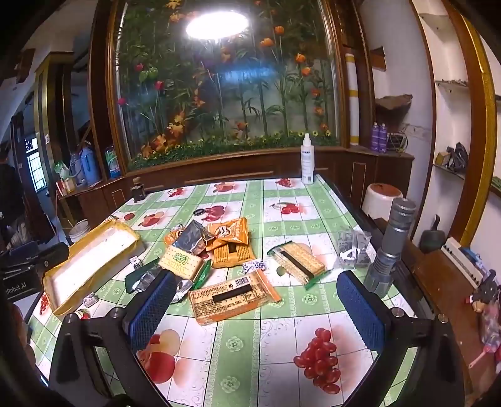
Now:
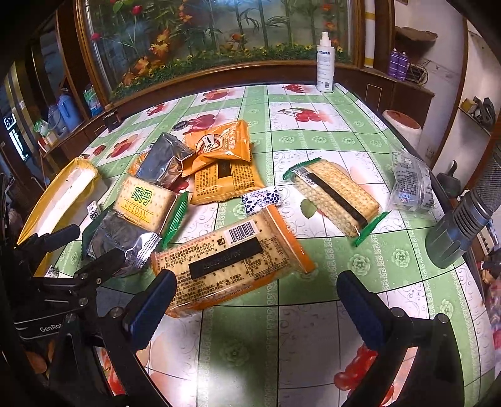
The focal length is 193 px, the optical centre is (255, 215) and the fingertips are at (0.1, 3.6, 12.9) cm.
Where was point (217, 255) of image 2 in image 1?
[228, 292]
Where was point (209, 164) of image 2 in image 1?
[223, 244]
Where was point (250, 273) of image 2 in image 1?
[245, 300]
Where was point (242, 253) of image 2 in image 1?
[242, 291]
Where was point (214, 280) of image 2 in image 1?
[226, 303]
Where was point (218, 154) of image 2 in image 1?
[228, 239]
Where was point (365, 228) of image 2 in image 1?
[312, 279]
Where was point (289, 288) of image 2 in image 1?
[267, 310]
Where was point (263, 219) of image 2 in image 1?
[254, 275]
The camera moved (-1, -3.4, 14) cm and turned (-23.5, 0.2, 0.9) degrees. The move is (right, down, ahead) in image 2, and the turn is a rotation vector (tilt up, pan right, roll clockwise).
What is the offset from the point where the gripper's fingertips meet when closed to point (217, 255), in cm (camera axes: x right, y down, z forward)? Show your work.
Match in image 1: (228, 292)
Lens distortion: too large to triangulate
Depth ≈ 14.7 cm
Right of the camera = (x - centre x) × depth / focal length = (217 - 255) × 14.7 / 193 = -2.9 cm
Down from the camera = (y - centre y) × depth / focal length = (255 - 215) × 14.7 / 193 = 3.0 cm
Offset = (right, down, depth) - fingertips = (-2.9, 3.0, 14.7) - (0.1, 3.6, 12.9) = (-3.0, -0.6, 1.8) cm
Between the fingers? no
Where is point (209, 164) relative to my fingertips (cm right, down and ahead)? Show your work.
Match in image 1: (223, 244)
Lens distortion: too large to triangulate
Depth ≈ 21.9 cm
Right of the camera ≈ -5.5 cm
Down from the camera ≈ -6.1 cm
Offset = (right, down, depth) - fingertips = (-5.5, -6.1, 21.9) - (0.1, 3.6, 12.9) = (-5.6, -9.7, 9.0) cm
Between the fingers? no
